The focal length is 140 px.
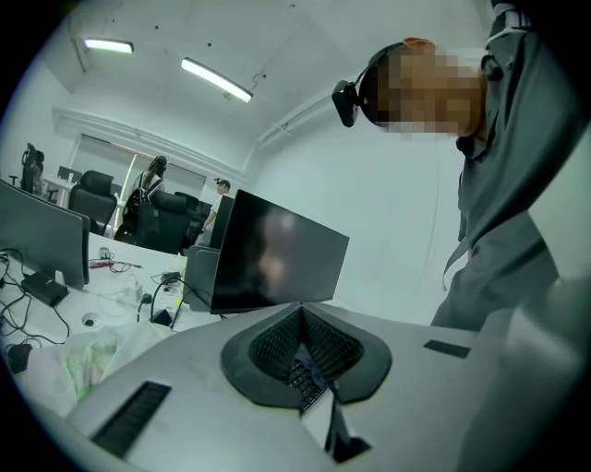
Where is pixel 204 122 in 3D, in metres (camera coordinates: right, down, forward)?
(-1.810, -2.215, 1.962)

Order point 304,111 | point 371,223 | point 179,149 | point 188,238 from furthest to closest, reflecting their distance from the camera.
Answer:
point 179,149 > point 304,111 > point 188,238 > point 371,223

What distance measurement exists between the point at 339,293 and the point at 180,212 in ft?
5.36

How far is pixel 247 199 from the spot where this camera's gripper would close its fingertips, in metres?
0.32

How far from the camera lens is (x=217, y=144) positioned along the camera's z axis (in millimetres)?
2259

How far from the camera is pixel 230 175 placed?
2.74 meters

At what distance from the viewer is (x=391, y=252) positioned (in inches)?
33.49

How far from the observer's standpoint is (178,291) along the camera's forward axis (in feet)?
1.53

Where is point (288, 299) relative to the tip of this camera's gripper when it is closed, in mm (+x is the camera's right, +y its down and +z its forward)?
(-43, 195, 404)

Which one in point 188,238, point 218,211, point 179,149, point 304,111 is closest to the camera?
point 218,211

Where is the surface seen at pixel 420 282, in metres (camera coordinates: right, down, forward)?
(0.749, 0.288, 0.664)

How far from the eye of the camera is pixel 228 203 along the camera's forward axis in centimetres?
52.2

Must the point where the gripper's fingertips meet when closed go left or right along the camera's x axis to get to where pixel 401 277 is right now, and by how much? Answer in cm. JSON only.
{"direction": "right", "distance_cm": 66.0}

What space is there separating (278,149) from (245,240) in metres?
2.81

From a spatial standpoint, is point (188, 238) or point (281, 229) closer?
point (281, 229)

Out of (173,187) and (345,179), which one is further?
(173,187)

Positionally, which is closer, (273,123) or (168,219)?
(168,219)

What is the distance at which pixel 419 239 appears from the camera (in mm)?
729

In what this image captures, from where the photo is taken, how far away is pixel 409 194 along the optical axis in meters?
0.83

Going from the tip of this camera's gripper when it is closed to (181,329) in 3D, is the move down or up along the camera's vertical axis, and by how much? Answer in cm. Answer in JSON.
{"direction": "down", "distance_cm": 23.9}

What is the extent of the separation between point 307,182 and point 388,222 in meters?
1.10

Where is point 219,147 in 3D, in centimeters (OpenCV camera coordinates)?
(-156.0, -175.4, 230.1)

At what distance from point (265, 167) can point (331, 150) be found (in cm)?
170.0

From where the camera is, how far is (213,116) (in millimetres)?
2010

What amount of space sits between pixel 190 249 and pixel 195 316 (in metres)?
0.24

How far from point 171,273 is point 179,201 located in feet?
3.12

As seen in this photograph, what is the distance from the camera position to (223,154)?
2.40 meters
